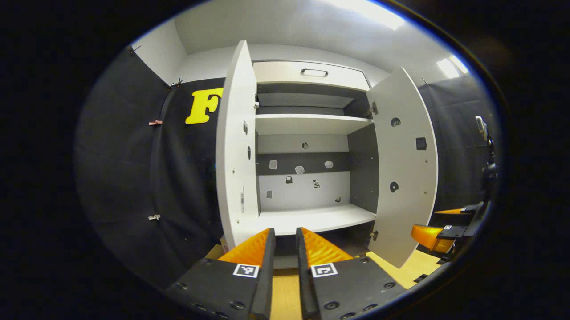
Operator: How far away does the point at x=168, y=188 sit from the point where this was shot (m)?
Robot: Maybe 0.227 metres.
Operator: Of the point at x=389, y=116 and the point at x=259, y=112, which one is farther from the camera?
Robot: The point at x=259, y=112 sits farther back.
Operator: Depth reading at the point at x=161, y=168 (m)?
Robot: The point at x=161, y=168 sits about 0.229 metres away.
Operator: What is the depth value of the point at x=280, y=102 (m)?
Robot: Roughly 0.216 metres.
